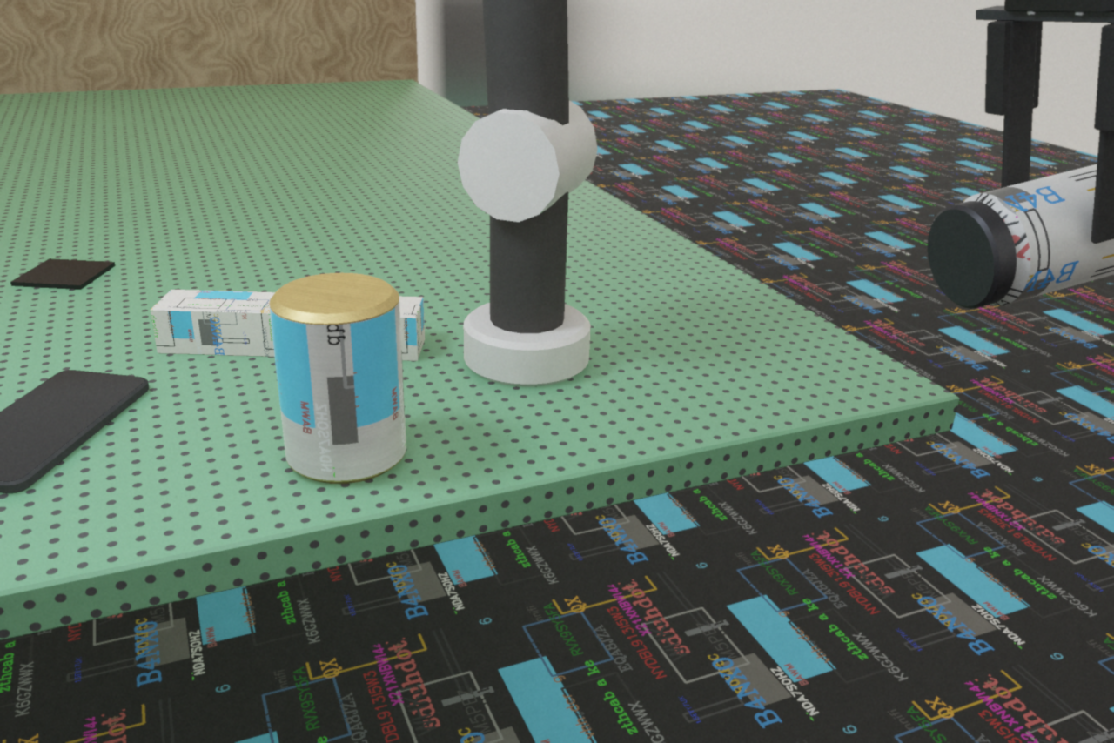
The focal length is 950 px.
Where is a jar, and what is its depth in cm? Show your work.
Location: (1019, 241)
Edge pixels: (1006, 187), (1033, 296)
Apparent size = sqrt((1033 - 1006)**2 + (296 - 187)**2) = 112 px
Physical size ~ 6.4 cm
Depth = focal length * physical size / apparent size = 950 * 6.4 / 112 = 54.3 cm
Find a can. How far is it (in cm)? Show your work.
Location: (339, 376)
Edge pixels: (332, 273), (347, 483)
Apparent size = sqrt((347 - 332)**2 + (483 - 273)**2) = 211 px
Physical size ~ 12.6 cm
Depth = focal length * physical size / apparent size = 950 * 12.6 / 211 = 56.7 cm
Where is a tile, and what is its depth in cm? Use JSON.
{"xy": [63, 274], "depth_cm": 86.3}
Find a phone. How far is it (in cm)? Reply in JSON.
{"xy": [59, 421], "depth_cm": 61.3}
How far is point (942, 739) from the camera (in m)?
1.276
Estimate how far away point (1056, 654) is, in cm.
143.1
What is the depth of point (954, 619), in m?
1.498
